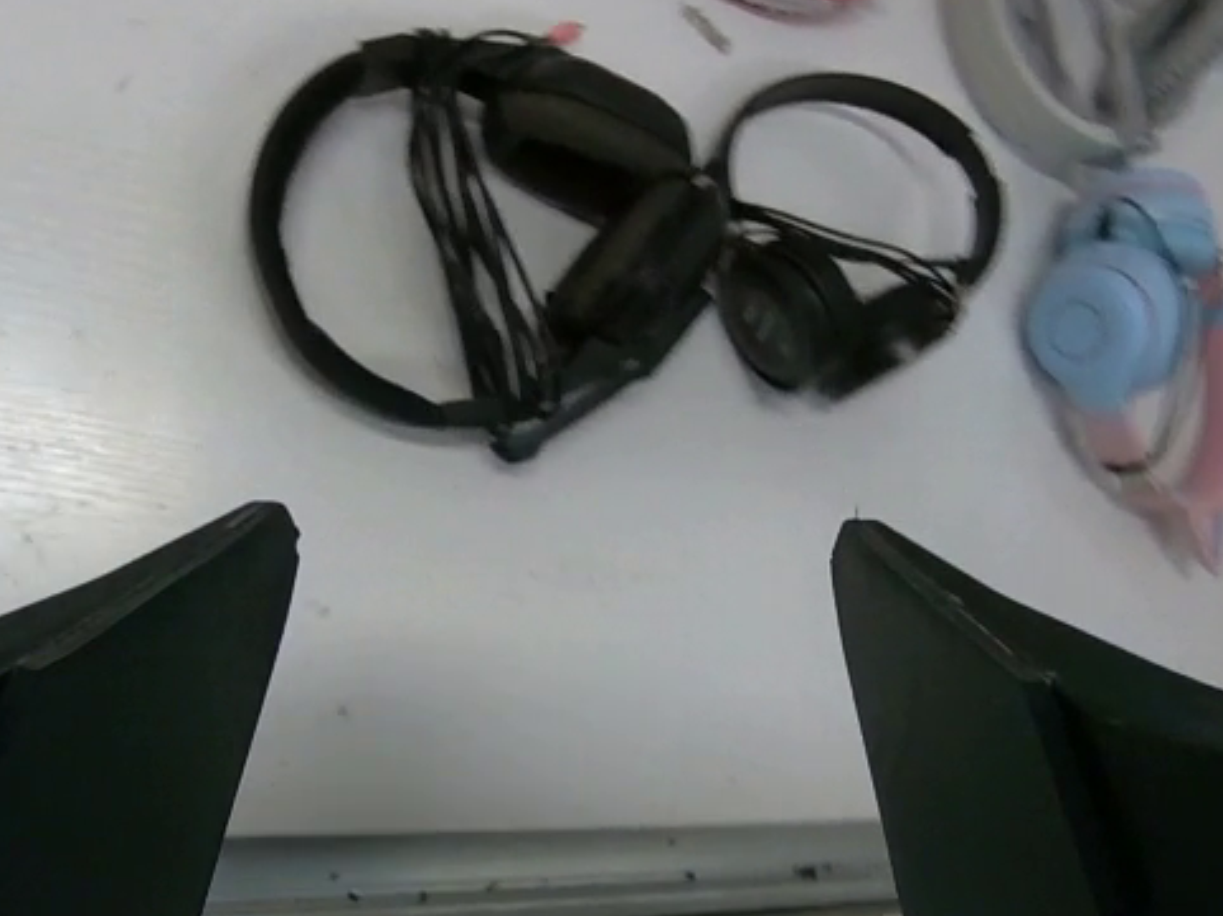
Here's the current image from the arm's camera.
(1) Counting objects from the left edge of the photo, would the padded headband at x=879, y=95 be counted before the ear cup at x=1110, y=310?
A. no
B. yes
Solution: B.
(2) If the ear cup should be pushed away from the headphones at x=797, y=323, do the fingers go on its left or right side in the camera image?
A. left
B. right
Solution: A.
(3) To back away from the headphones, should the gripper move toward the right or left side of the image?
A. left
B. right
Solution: A.
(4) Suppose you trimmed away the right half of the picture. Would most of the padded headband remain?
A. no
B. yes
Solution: A.
